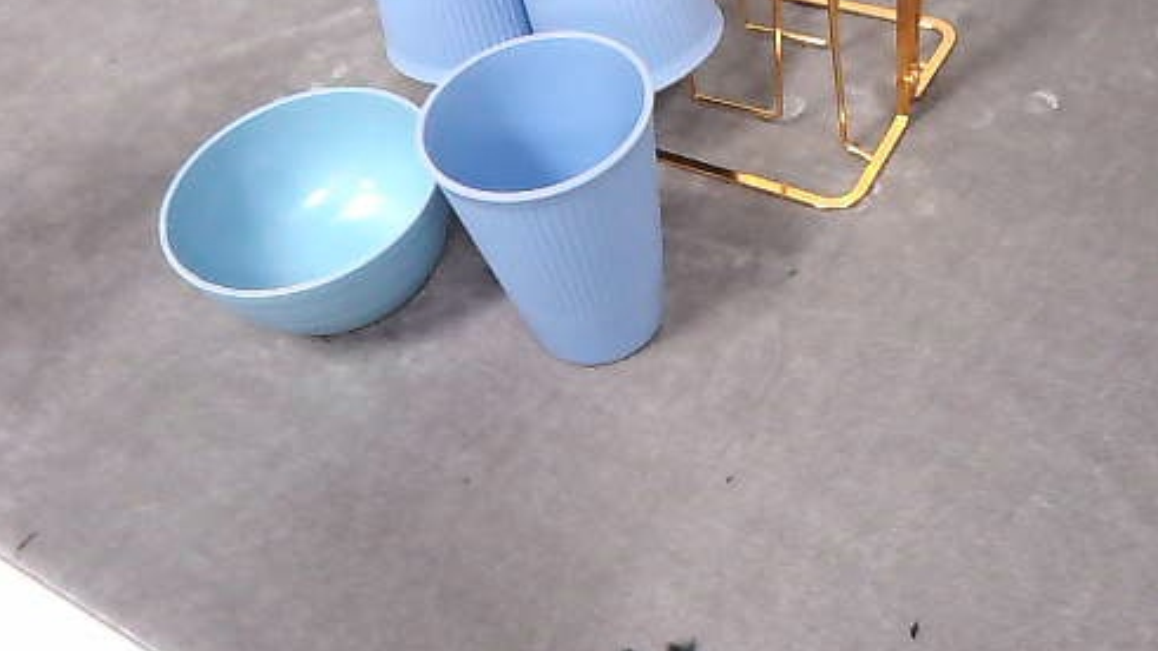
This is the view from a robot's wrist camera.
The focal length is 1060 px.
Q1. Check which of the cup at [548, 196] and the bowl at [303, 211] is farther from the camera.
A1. The bowl is deeper.

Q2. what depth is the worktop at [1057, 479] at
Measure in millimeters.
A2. It's roughly 371 mm from the lens.

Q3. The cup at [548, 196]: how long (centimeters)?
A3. About 12.0 cm.

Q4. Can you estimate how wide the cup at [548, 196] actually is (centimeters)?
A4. 7.0 cm or so.

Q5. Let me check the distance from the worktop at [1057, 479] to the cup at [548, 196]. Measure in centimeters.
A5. Best guess: 19.9 cm.

